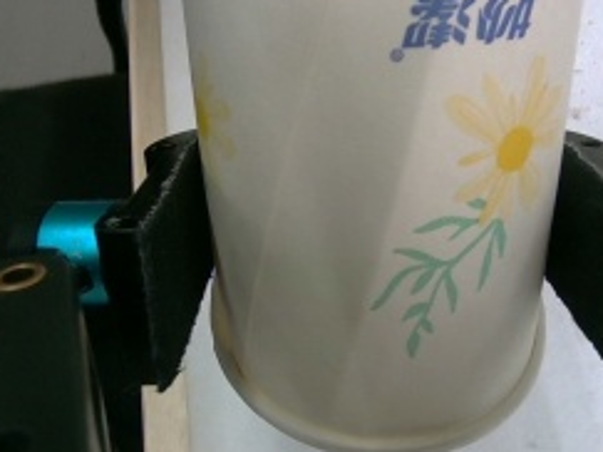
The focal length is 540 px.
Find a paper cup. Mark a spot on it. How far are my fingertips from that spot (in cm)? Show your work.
Where the fingertips would meet: at (372, 227), depth ≈ 11.2 cm
Paper cup: at (383, 13), depth ≈ 6.6 cm
Ahead = object depth - fingertip depth = 6.6 - 11.2 = -4.6 cm
Right of the fingertips ≈ -0.2 cm
Down from the fingertips ≈ -2.9 cm
Total distance = √(ahead² + right² + down²) = √((-4.6)² + (-0.2)² + (-2.9)²) = 5.4 cm
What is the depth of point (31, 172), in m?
0.336
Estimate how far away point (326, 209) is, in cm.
7.7
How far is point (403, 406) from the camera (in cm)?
8.9
